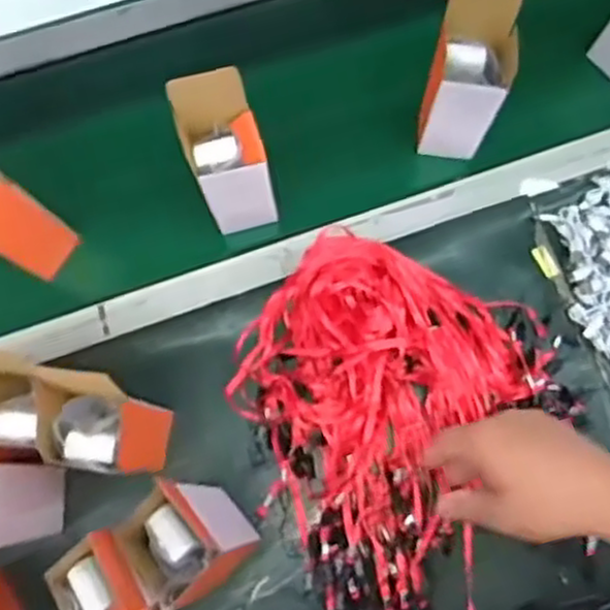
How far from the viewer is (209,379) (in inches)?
32.33

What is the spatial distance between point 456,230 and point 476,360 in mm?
153

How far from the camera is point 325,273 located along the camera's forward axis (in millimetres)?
753

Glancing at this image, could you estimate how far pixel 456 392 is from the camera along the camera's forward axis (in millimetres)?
731

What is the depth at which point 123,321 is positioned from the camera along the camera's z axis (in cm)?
80.1

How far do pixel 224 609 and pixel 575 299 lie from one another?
45.9 cm

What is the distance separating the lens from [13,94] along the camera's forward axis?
769mm

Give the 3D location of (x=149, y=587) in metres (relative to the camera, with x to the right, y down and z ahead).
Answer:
(-0.113, 0.202, 0.591)

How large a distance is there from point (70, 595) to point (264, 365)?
268 mm

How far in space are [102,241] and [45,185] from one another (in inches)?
3.73

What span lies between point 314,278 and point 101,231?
0.292 m

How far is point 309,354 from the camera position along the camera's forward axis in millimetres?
768

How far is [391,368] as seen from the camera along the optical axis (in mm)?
771

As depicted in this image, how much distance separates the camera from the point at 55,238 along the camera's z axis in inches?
29.32

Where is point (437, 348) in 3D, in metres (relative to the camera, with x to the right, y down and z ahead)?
(0.132, 0.039, 0.746)

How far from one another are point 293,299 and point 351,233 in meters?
0.101

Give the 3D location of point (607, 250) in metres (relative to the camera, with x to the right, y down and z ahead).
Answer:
(0.320, -0.061, 0.773)

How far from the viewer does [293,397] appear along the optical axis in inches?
29.78
